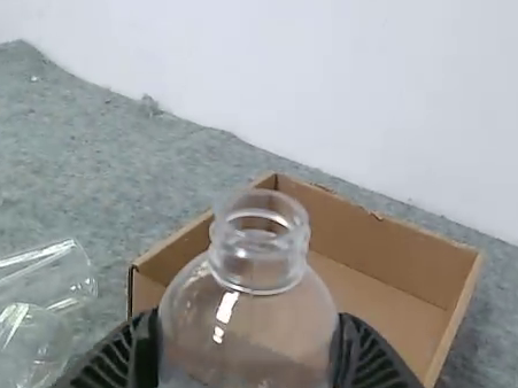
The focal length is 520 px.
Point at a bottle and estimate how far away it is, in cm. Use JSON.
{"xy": [248, 315], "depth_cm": 11.2}
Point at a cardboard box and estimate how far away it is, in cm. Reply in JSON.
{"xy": [404, 278], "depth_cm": 36.4}
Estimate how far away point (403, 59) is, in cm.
45.2
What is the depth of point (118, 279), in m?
0.341
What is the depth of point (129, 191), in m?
0.440
